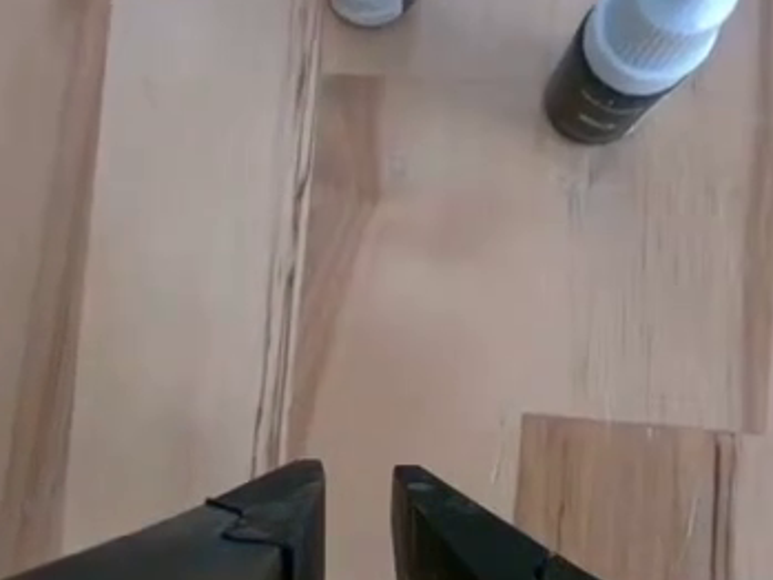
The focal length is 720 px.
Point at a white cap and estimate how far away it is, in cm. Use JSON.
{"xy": [661, 14], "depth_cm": 9.6}
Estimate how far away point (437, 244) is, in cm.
13.4
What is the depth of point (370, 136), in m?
0.14
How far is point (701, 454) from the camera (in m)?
0.13
